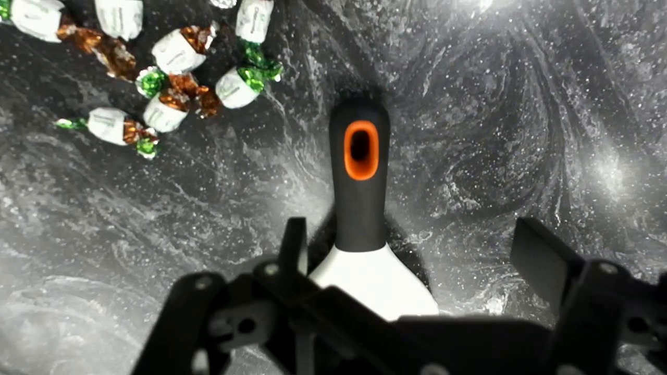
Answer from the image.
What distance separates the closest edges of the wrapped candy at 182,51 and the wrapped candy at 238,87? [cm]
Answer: 1.2cm
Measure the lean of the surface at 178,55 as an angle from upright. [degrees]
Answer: 87°
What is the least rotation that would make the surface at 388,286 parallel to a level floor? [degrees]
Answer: 14°
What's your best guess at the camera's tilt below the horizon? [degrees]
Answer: 57°
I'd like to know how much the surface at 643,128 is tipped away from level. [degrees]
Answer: 0°
